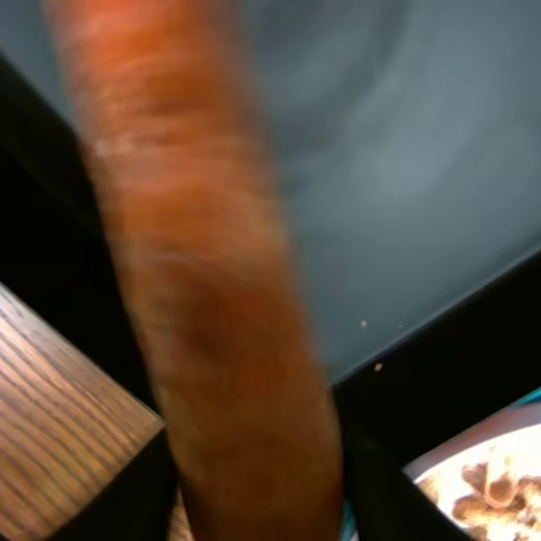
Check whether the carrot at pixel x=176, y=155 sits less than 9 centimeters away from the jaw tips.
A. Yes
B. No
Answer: A
